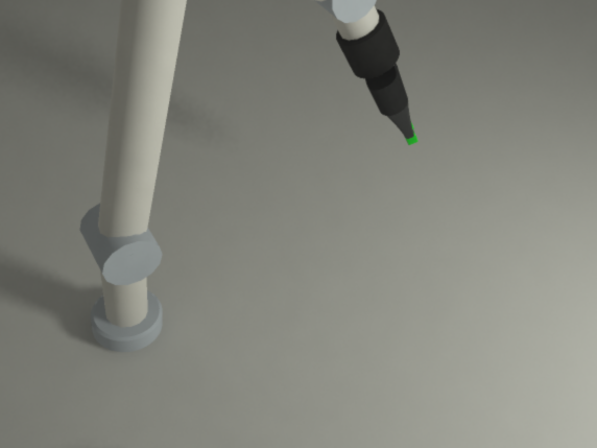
Q1. Compute the depth of pixel (383, 241) in camera coordinates.
A1. about 106.0 centimetres

Q2. What's the camera depth reading for pixel (329, 39)?
A2. about 164.1 centimetres

Q3. Tell me the distance from the viewpoint to pixel (173, 128).
A3. about 120.7 centimetres

Q4. need distance pixel (324, 24) to pixel (329, 39)
A4. about 9.3 centimetres

Q5. Depth to pixel (496, 238), please.
A5. about 111.9 centimetres

